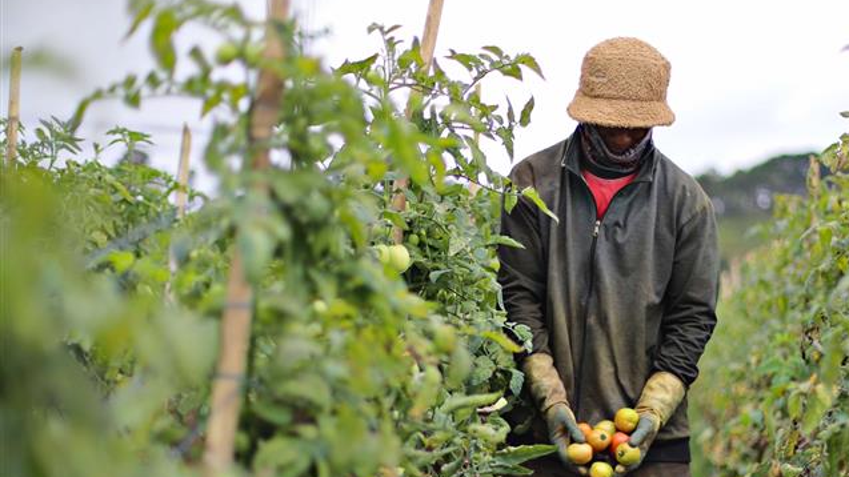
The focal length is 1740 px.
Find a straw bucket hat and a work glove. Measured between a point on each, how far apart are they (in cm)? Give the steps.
Straw bucket hat: pixel (623, 85), depth ≈ 408.0 cm
Work glove: pixel (552, 404), depth ≈ 406.4 cm
Difference across the image ≈ 76.5 cm
Depth difference = 408.0 - 406.4 = 1.6 cm
Distance = sqrt(difference across the image^2 + depth difference^2) = sqrt(76.5^2 + 1.6^2) = 76.5 cm
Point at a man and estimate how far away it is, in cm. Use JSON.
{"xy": [612, 293], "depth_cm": 414.4}
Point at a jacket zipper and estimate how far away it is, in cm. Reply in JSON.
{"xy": [589, 292], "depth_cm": 416.6}
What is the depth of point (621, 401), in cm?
416.8
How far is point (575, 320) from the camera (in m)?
4.179
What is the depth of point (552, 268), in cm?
416.6
